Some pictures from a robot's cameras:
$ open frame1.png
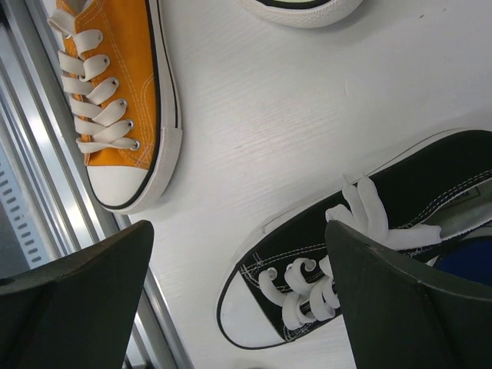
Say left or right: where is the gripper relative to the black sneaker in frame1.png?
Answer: left
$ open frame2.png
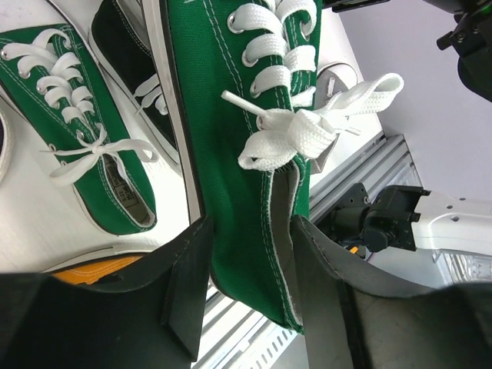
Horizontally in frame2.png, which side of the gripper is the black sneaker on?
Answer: left
